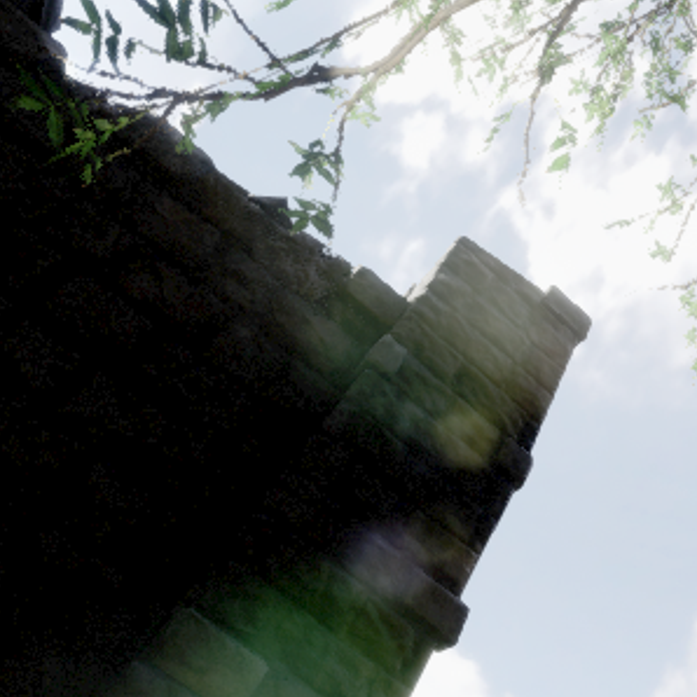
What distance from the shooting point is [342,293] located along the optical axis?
5.76m

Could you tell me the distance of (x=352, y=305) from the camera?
5.76 metres

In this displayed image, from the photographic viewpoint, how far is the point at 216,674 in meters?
3.44

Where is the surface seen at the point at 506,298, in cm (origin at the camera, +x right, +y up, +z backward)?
(127, 37, -605)

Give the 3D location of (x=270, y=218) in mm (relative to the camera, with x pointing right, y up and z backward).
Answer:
(-548, 903, -5919)

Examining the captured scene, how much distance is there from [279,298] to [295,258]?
40 centimetres

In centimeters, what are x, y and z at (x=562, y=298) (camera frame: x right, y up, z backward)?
(182, 40, -635)

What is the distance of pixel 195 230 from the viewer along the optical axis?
18.0 feet

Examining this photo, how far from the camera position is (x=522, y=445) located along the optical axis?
5223 mm

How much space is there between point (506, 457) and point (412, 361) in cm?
92

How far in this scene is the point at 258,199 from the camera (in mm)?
5951

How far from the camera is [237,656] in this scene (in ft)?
11.6

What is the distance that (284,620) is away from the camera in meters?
3.78

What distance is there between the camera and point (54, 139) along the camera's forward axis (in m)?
1.70
